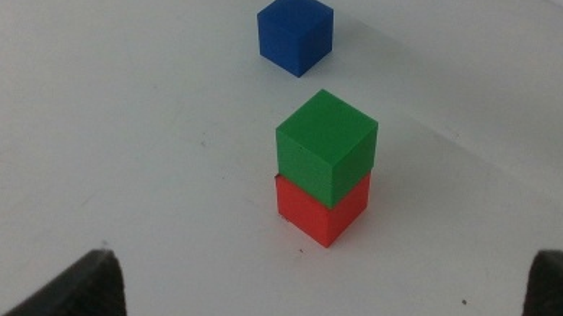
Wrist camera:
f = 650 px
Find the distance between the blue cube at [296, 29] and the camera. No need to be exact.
0.56 m.
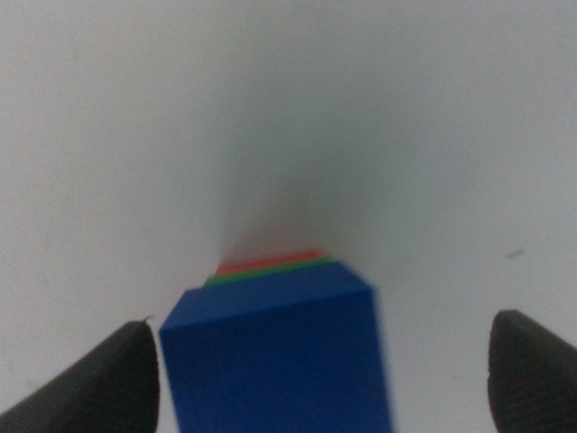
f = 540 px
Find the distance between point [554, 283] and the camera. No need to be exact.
0.28 m.
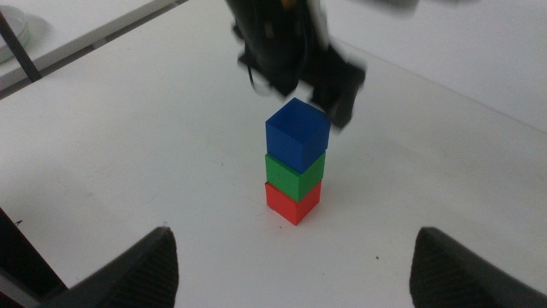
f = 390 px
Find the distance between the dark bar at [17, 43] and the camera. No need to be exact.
0.62 m.
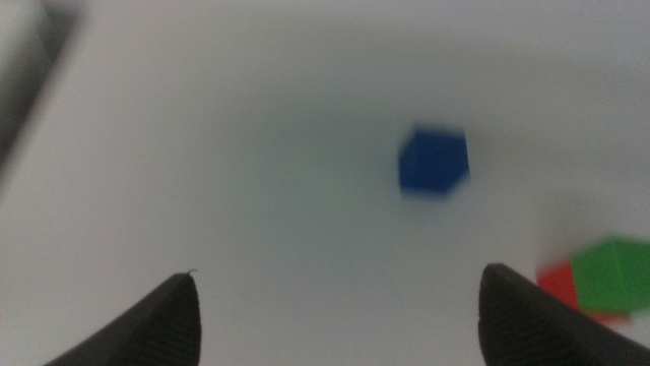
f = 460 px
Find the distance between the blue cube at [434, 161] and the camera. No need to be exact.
0.43 m.
